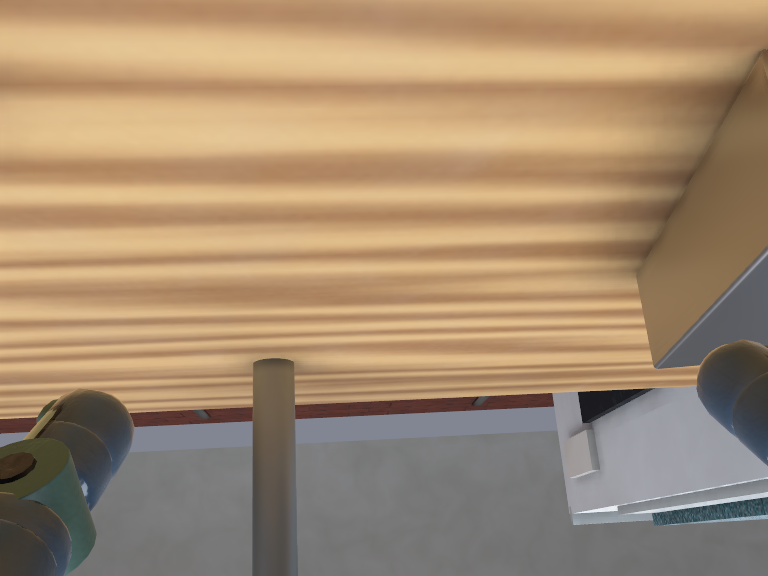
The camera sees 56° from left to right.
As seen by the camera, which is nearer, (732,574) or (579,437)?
(579,437)

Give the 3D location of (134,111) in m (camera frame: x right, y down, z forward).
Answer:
(-0.073, -0.052, 0.213)

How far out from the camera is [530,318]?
0.431 meters

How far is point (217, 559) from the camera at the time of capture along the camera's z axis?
642.0 centimetres

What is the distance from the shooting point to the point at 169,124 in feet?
0.722

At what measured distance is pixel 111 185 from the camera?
0.829ft

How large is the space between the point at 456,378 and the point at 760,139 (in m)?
0.382

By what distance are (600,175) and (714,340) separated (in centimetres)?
9.5

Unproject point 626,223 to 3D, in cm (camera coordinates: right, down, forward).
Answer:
(10.4, -2.8, 31.0)

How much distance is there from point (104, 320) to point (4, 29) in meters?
0.232

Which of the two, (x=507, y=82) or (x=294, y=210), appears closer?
(x=507, y=82)

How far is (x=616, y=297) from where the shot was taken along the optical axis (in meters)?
0.403

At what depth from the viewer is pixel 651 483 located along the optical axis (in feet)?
4.975

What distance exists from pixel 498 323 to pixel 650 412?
47.31 inches

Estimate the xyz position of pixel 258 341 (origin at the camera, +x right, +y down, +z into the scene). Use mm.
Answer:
(-77, 33, 442)

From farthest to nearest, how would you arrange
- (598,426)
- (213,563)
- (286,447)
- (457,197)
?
1. (213,563)
2. (598,426)
3. (286,447)
4. (457,197)

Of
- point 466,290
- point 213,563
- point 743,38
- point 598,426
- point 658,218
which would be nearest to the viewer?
point 743,38

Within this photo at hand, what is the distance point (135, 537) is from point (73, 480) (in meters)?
7.078

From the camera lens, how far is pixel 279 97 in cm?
21.1

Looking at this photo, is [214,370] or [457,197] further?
[214,370]

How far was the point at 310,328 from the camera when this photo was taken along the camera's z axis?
16.66 inches

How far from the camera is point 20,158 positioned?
0.233 meters

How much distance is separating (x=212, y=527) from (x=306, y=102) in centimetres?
684.4
